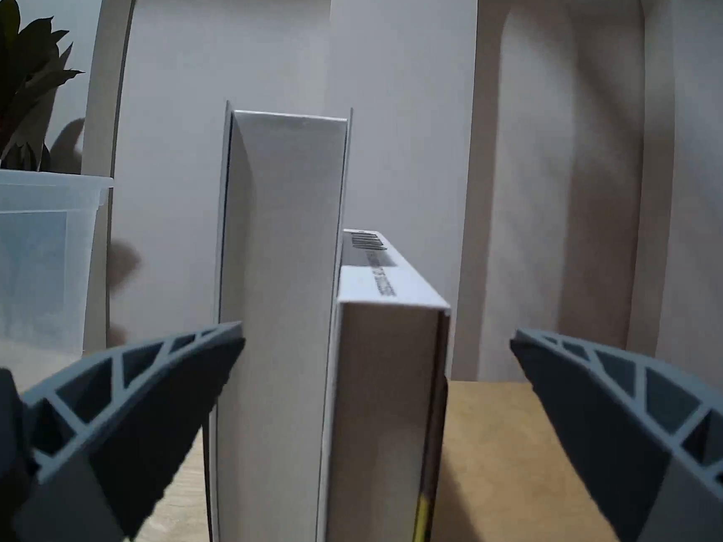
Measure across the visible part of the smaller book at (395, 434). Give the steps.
Real size ≈ 3.5 cm
Endpoints: (325, 429), (442, 438)
Apparent size = √((442 - 325)² + (438 - 429)²) = 117 px
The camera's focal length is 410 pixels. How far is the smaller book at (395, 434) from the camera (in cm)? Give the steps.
Distance = focal length · real size / apparent size = 410 · 3.5 / 117 = 12.3 cm
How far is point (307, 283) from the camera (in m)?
0.16
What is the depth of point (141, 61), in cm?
143.8
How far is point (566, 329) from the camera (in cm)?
158.7
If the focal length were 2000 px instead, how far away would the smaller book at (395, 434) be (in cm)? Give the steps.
Distance = focal length · real size / apparent size = 2000 · 3.5 / 117 = 59.8 cm
